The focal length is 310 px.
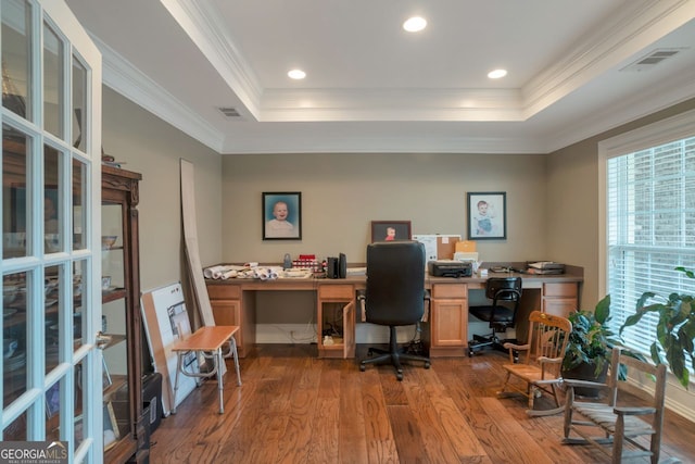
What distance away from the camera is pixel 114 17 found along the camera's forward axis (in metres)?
1.65

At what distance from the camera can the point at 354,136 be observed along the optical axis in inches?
150

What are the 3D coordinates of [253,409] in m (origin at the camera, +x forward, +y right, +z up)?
(2.47, -0.74, -1.40)

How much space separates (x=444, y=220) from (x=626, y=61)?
2215 millimetres

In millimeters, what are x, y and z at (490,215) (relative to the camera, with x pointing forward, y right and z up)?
(3971, 1817, 207)

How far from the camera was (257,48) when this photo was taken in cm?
246

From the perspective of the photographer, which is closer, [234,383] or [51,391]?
[51,391]

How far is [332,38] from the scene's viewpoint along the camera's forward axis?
7.64 ft

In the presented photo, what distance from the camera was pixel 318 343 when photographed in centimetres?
339

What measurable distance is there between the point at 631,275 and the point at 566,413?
5.51 ft

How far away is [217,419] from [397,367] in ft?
5.27

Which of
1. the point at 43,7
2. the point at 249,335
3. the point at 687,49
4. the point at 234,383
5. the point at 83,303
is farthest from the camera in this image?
the point at 249,335

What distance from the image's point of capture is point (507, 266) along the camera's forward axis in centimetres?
394

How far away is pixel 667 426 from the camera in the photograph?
7.44 ft

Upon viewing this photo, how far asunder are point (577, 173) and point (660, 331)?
2.15 metres

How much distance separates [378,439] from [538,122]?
3349 mm

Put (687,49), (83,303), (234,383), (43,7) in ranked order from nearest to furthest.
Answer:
1. (43,7)
2. (83,303)
3. (687,49)
4. (234,383)

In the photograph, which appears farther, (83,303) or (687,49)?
(687,49)

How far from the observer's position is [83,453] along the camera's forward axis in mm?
1119

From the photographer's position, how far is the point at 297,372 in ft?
10.2

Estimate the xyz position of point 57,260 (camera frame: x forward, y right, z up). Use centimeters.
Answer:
(100, -93, -9)

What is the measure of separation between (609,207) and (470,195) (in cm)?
137
